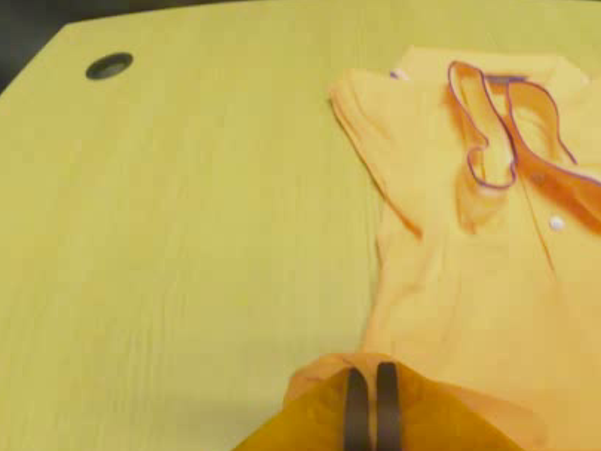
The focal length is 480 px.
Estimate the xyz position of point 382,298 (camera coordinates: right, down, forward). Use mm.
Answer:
(42, 45, 246)

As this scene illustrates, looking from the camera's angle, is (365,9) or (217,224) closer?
(217,224)

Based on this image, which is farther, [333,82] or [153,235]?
[333,82]

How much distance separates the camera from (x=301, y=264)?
27.3cm

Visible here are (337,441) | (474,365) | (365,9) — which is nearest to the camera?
(337,441)

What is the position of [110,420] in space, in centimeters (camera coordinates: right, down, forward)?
(-10.4, 12.0, 22.1)

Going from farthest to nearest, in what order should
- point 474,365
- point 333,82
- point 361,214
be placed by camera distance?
1. point 333,82
2. point 361,214
3. point 474,365

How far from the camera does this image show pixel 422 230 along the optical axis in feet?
0.89

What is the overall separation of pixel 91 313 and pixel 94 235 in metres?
0.07

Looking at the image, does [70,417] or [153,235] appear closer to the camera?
[70,417]

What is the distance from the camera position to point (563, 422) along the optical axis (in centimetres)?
18.6

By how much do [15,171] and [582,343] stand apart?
0.43 meters

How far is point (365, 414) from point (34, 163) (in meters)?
0.36

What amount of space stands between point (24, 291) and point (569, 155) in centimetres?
37.4

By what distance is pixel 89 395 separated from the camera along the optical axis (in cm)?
23.1

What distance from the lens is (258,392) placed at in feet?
0.74

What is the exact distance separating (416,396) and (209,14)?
1.842 ft

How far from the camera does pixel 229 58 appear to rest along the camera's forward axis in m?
0.45

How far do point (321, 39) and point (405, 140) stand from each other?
0.22m

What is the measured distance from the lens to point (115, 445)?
0.693 ft

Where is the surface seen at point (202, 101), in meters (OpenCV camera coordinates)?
(-0.088, -0.120, 0.397)

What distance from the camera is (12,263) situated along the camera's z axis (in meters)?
0.29

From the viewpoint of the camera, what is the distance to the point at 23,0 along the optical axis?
55.1 centimetres
